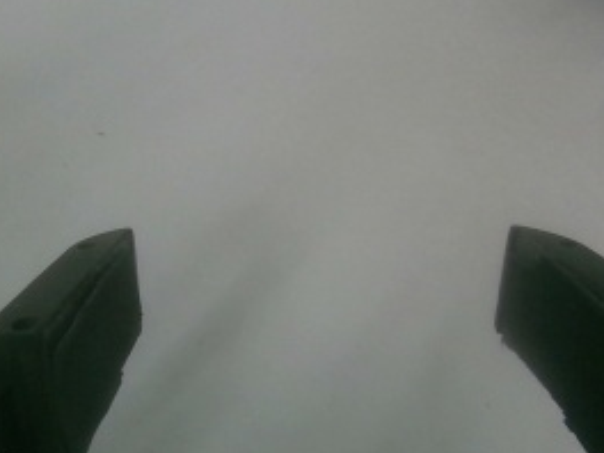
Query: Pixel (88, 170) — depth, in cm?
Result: approx. 16.9 centimetres
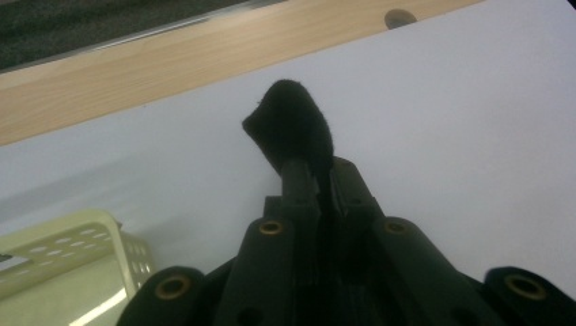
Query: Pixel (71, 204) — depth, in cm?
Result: approx. 26.4 centimetres
